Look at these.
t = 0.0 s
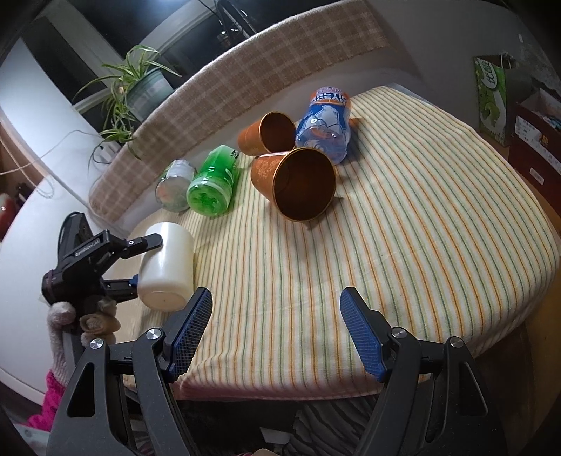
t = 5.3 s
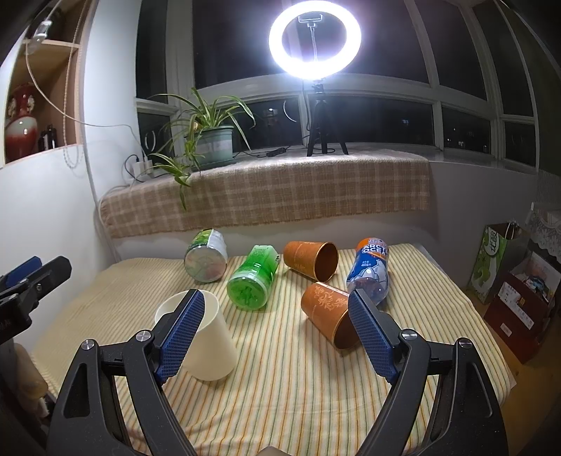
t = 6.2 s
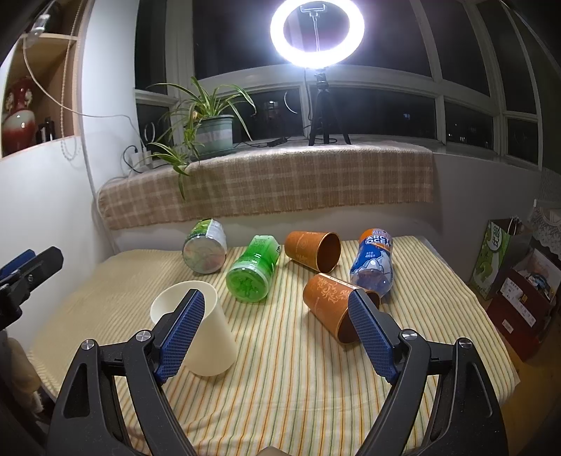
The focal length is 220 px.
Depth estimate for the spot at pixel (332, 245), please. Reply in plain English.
That's 38.0 centimetres.
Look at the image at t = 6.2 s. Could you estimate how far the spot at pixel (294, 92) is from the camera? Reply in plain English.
It's 102.4 centimetres away.
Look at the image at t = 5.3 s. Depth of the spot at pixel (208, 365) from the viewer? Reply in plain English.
The spot at pixel (208, 365) sits about 19.4 centimetres away.
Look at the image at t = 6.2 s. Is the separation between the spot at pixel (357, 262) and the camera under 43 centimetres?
Yep
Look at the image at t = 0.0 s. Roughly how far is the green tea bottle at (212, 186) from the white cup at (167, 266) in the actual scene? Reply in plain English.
Looks like 12.5 centimetres.
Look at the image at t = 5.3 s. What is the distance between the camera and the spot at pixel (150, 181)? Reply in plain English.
Its depth is about 57.8 centimetres.
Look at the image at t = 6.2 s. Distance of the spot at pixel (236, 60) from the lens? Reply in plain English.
It's about 93.7 centimetres away.
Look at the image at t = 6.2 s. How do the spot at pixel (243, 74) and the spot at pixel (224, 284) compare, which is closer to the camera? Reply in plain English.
The spot at pixel (224, 284).
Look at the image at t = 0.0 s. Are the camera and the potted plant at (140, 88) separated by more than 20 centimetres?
Yep
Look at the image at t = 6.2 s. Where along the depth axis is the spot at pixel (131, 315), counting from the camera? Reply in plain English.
29.8 centimetres from the camera.
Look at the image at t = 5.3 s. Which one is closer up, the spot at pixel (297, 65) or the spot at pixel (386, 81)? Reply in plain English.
The closer one is the spot at pixel (297, 65).
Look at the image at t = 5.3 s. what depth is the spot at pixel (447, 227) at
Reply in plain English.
Depth: 47.8 centimetres.
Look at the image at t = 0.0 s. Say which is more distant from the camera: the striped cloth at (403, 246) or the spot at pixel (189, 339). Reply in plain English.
The striped cloth at (403, 246).
